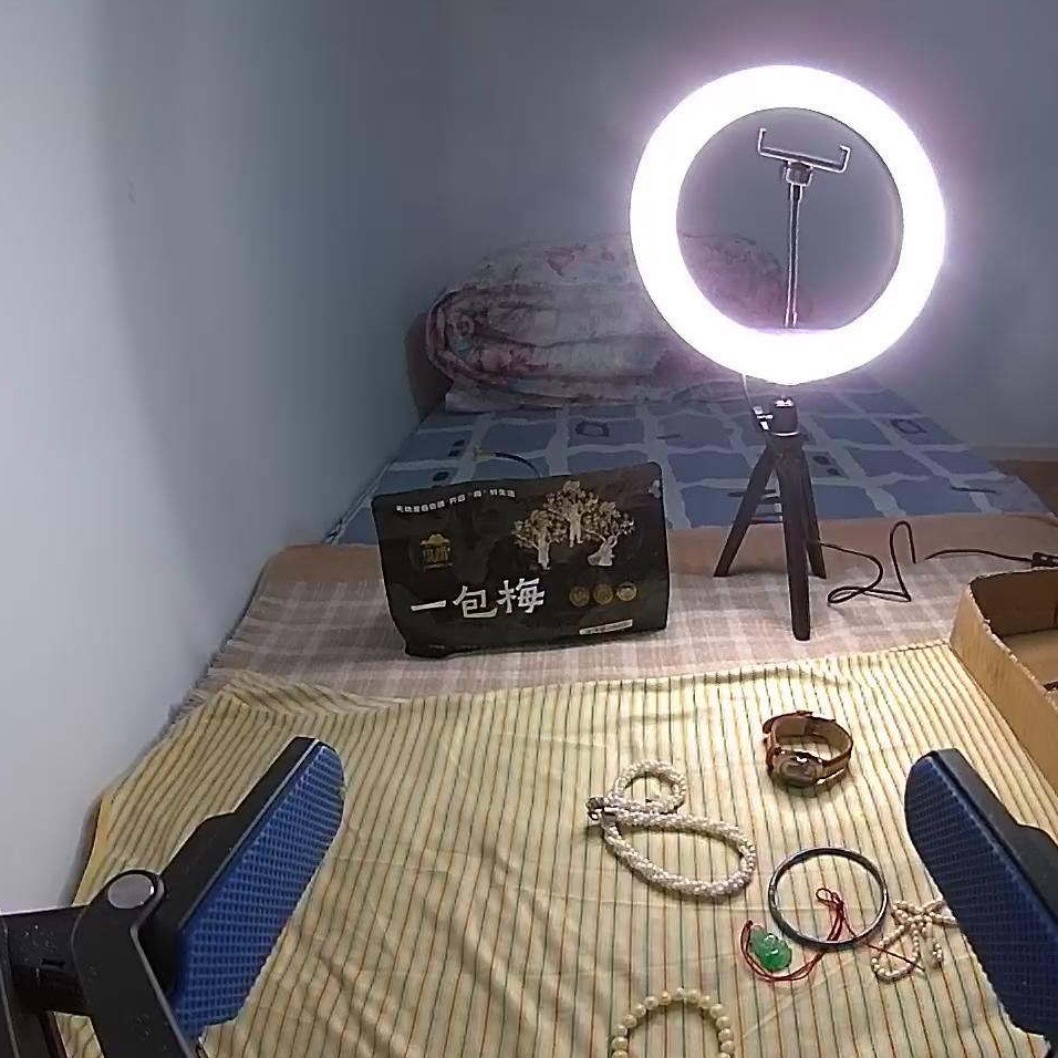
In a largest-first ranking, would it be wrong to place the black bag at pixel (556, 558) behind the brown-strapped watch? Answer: yes
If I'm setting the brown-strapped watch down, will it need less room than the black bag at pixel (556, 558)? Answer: yes
